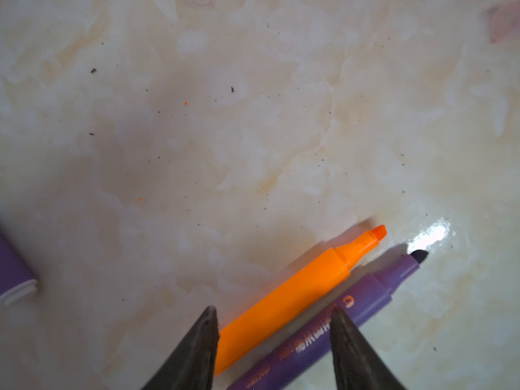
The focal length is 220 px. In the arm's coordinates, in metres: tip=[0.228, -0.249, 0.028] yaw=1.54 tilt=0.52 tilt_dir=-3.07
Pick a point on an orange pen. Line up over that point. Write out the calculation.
Orange pen: pixel (320, 277)
Going straight down, the gripper lands at: (271, 307)
Error right in the picture ≈ 0.024 m
Error up in the picture ≈ 0.015 m
Picture right, in the arm's axes = (cos(yaw), sin(yaw)) = (cos(1.54), sin(1.54)) = (0.031, 1.000)
Picture up, in the arm's axes = (-sin(yaw), cos(yaw)) = (-1.000, 0.031)
Move = error right × picture right + error up × picture up = 0.024 × (0.031, 1.000) + 0.015 × (-1.000, 0.031) = (-0.014, 0.024) m
Target = tip + move = (0.228, -0.249) + (-0.014, 0.024) = (0.214, -0.225) m
Length of the move = √((-0.014)² + 0.024²) = 0.028 m
Lined up before the move (within 0.02 m)? 0.028 ≥ 0.02, so no
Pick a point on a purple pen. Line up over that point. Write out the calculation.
Purple pen: pixel (366, 297)
Going straight down, the gripper lands at: (271, 307)
Error right in the picture ≈ 0.045 m
Error up in the picture ≈ 0.006 m
Picture right, in the arm's axes = (cos(yaw), sin(yaw)) = (cos(1.54), sin(1.54)) = (0.031, 1.000)
Picture up, in the arm's axes = (-sin(yaw), cos(yaw)) = (-1.000, 0.031)
Move = error right × picture right + error up × picture up = 0.045 × (0.031, 1.000) + 0.006 × (-1.000, 0.031) = (-0.005, 0.045) m
Target = tip + move = (0.228, -0.249) + (-0.005, 0.045) = (0.223, -0.204) m
Length of the move = √((-0.005)² + 0.045²) = 0.045 m
Lined up before the move (within 0.02 m)? 0.045 ≥ 0.02, so no
